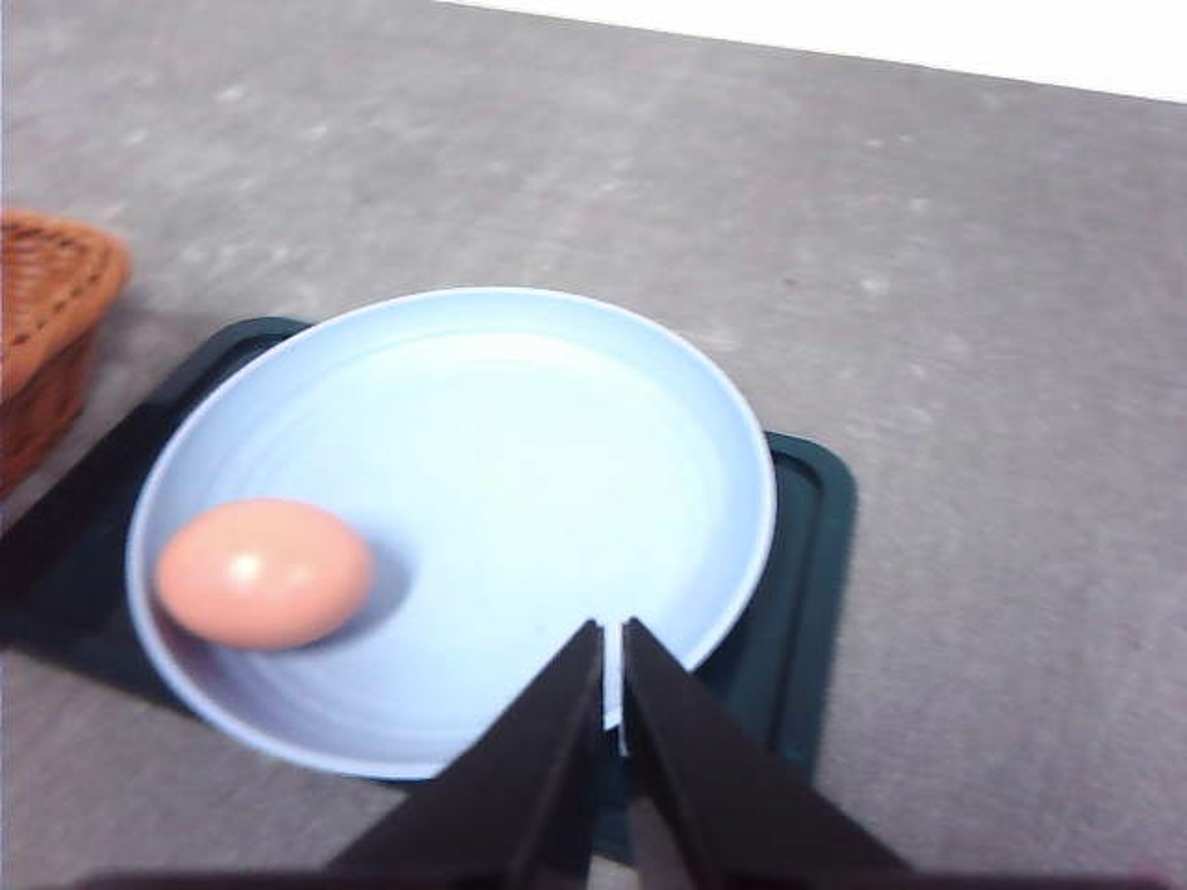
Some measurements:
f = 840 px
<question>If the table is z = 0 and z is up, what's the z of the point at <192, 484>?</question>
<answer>~2.3 centimetres.</answer>
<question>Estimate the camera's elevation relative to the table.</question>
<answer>~23.4 centimetres.</answer>
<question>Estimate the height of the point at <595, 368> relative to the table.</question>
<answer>~1.9 centimetres.</answer>
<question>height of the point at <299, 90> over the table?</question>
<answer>~0.0 centimetres.</answer>
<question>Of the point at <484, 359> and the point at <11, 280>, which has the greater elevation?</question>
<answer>The point at <11, 280>.</answer>
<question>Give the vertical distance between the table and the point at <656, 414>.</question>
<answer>~1.7 centimetres.</answer>
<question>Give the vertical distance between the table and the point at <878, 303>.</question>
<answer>~0.0 centimetres.</answer>
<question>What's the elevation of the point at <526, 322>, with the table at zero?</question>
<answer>~2.6 centimetres.</answer>
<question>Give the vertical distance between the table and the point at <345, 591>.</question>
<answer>~3.0 centimetres.</answer>
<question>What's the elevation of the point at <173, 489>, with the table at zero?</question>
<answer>~2.7 centimetres.</answer>
